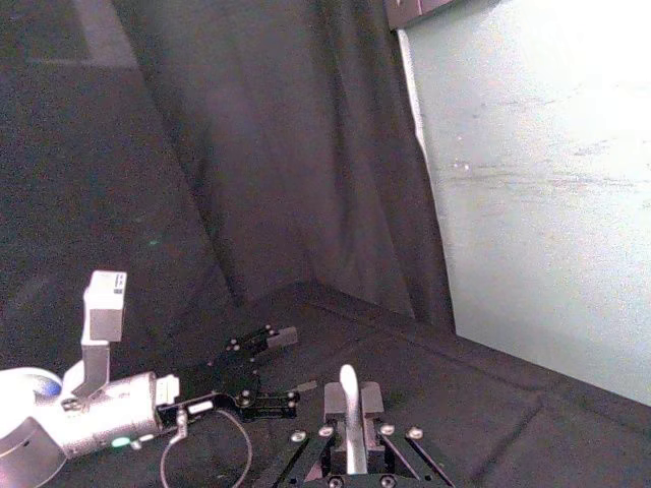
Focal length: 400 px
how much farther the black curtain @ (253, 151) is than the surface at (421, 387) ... 330 mm
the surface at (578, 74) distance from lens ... 596 mm
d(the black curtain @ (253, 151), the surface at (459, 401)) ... 599 mm
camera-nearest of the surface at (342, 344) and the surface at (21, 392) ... The surface at (21, 392)
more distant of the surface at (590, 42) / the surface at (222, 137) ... The surface at (222, 137)
